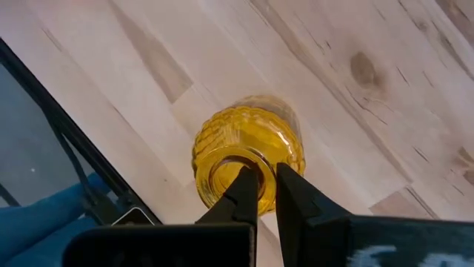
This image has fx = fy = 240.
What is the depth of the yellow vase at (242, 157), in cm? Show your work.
Physical span ≈ 5.6 cm
Edges: (192, 166), (302, 147)
Span in the image = √((302 − 192)² + (166 − 147)²) = 112 px
Distance from the camera = focal length × physical span / span in the image = 240 × 5.6 / 112 = 12.0 cm
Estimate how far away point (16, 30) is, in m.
0.251
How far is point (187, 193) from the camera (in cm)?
25.1
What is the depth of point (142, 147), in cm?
25.0
